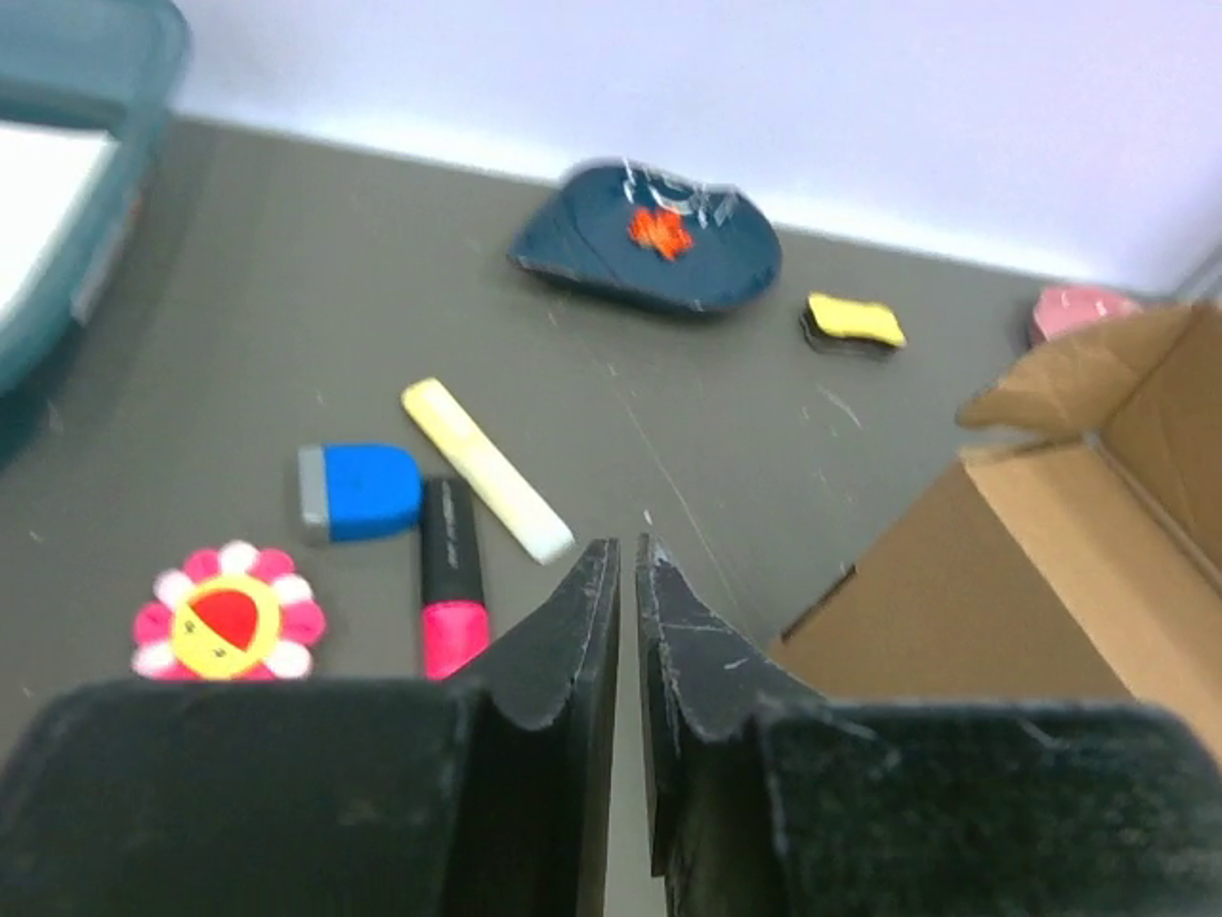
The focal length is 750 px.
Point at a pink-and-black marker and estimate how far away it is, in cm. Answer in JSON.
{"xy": [449, 597], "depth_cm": 32.3}
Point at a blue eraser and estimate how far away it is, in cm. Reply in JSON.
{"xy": [361, 490], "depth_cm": 33.8}
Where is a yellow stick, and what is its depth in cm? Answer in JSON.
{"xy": [485, 469], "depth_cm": 37.4}
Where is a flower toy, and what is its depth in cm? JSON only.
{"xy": [226, 616], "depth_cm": 28.8}
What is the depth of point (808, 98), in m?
0.569
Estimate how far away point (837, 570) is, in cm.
41.3
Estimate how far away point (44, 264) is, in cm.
28.9
